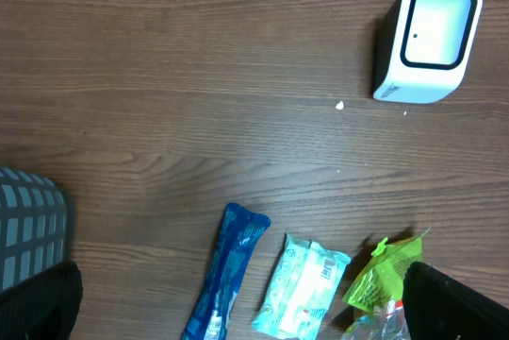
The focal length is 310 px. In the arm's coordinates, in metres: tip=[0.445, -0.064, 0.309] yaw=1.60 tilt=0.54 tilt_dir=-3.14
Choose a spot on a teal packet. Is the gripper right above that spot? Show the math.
Teal packet: at (310, 267)
Where the gripper would land: (233, 217)
Error right in the image ≈ 0.094 m
Error up in the image ≈ -0.059 m
Image right, in the arm's axes = (cos(yaw), sin(yaw)) = (cos(1.60), sin(1.60)) = (-0.029, 1.000)
Image up, in the arm's axes = (-sin(yaw), cos(yaw)) = (-1.000, -0.029)
Move = error right · image right + error up · image up = 0.094 · (-0.029, 1.000) + (-0.059) · (-1.000, -0.029) = (0.056, 0.096) m
New position = tip + move = (0.445, -0.064) + (0.056, 0.096) = (0.501, 0.032) m
Length of the move = √(0.056² + 0.096²) = 0.111 m
Lined up (within 0.02 m)? 0.111 ≥ 0.02, so no
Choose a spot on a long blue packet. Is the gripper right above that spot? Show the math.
Long blue packet: at (246, 225)
Where the gripper would land: (233, 217)
Error right in the image ≈ 0.016 m
Error up in the image ≈ -0.007 m
Image right, in the arm's axes = (cos(yaw), sin(yaw)) = (cos(1.60), sin(1.60)) = (-0.029, 1.000)
Image up, in the arm's axes = (-sin(yaw), cos(yaw)) = (-1.000, -0.029)
Move = error right · image right + error up · image up = 0.016 · (-0.029, 1.000) + (-0.007) · (-1.000, -0.029) = (0.007, 0.016) m
New position = tip + move = (0.445, -0.064) + (0.007, 0.016) = (0.452, -0.048) m
Length of the move = √(0.007² + 0.016²) = 0.017 m
Lined up (within 0.02 m)? 0.017 < 0.02, so yes
